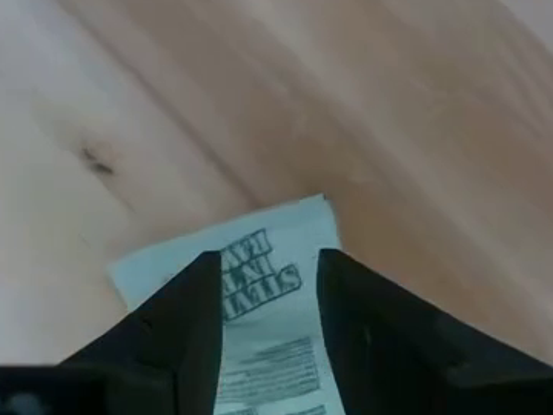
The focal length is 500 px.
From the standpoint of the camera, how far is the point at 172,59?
0.128 meters

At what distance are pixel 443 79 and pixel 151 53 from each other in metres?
0.075

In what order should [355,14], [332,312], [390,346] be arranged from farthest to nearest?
[355,14], [332,312], [390,346]

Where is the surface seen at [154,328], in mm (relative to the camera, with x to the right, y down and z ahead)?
(-17, 17, 69)

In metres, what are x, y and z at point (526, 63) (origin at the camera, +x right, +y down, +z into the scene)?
(0.061, -0.035, 0.125)

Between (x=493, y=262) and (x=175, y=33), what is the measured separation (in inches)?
3.94

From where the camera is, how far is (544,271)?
129 mm

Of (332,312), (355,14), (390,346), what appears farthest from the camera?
(355,14)

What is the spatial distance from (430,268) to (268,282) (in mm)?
41

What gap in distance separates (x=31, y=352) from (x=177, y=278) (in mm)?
77

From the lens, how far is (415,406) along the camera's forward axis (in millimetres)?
67

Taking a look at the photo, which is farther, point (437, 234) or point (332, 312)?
point (437, 234)

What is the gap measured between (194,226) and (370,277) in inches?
2.22

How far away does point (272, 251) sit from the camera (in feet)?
0.426

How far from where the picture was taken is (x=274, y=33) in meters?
0.127

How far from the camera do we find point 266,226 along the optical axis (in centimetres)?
13.0

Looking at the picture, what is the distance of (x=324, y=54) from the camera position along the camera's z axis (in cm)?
12.7

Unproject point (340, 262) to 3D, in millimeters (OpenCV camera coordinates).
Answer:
(12, 11, 100)

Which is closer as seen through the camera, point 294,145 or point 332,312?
point 332,312

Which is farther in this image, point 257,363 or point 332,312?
point 257,363

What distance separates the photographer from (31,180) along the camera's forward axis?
0.132 m

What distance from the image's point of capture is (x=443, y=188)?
5.06 inches
